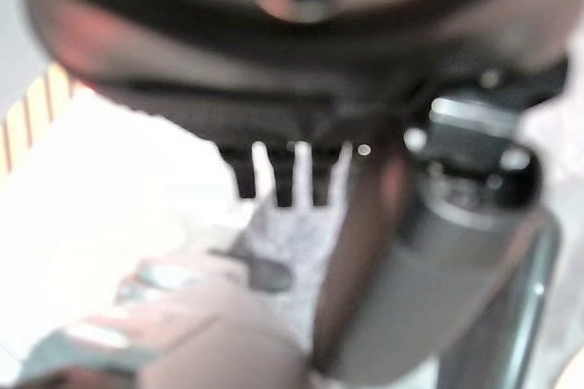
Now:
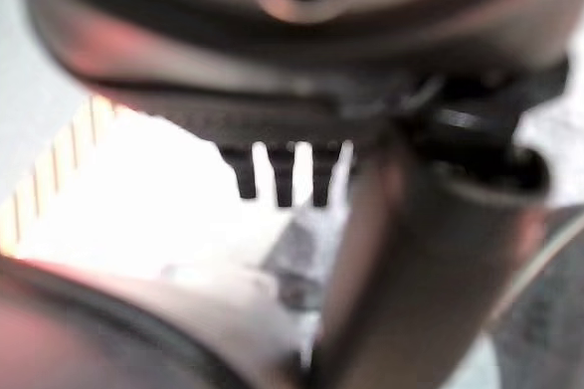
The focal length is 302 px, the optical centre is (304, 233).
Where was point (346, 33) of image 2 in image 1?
on the gripper
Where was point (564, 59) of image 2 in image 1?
on the gripper
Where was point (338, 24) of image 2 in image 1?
on the gripper
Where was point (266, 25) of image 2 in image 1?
on the gripper
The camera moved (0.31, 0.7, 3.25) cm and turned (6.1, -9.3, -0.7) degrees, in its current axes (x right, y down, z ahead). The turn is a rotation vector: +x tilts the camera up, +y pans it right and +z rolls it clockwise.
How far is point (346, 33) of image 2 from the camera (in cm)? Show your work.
Same point in image 1: it moves with the camera, so can't triangulate
Depth: about 4.1 cm
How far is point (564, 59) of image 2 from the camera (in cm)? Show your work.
Same point in image 1: it moves with the camera, so can't triangulate
Depth: about 4.5 cm
